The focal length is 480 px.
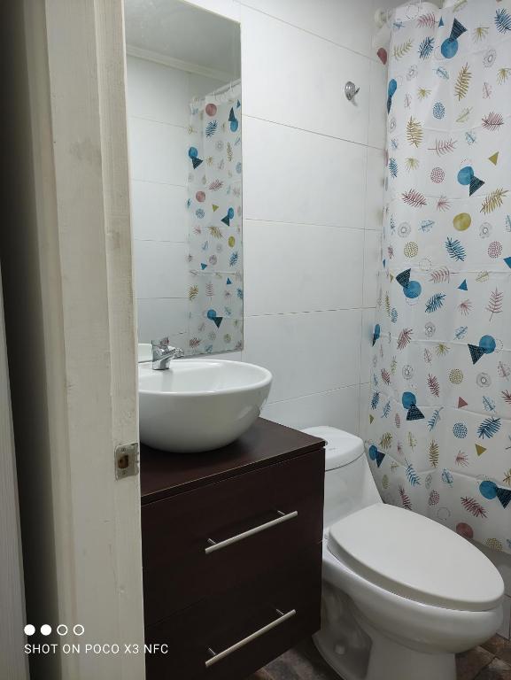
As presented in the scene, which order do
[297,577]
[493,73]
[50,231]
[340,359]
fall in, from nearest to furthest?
[50,231], [297,577], [493,73], [340,359]

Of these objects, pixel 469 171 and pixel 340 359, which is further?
pixel 340 359

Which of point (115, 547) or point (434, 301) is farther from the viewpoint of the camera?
point (434, 301)

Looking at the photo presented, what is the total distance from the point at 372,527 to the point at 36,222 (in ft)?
4.37

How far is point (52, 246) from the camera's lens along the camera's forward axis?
0.53 meters

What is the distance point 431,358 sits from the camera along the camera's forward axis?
1.72 m

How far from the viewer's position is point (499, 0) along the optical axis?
1486 mm

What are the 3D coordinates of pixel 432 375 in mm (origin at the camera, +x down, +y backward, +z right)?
(129, -1729, 636)

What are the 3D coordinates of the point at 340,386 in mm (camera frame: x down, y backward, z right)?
(184, -1899, 336)

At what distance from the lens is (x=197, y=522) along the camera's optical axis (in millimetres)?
998

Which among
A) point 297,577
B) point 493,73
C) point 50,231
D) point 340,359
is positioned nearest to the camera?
point 50,231

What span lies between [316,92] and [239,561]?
4.88 feet

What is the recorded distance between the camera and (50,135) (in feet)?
1.69

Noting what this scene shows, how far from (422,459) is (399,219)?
882mm

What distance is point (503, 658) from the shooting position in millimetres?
1596

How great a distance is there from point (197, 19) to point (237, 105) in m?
0.25

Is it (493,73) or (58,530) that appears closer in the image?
(58,530)

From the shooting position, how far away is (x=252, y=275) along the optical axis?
1.58 m

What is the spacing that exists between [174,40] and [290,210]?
60 centimetres

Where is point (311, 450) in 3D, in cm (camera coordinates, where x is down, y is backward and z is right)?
(27, -120, 14)

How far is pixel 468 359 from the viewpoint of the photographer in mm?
1643

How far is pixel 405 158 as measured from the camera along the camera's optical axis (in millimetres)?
1727

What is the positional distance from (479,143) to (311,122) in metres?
0.55
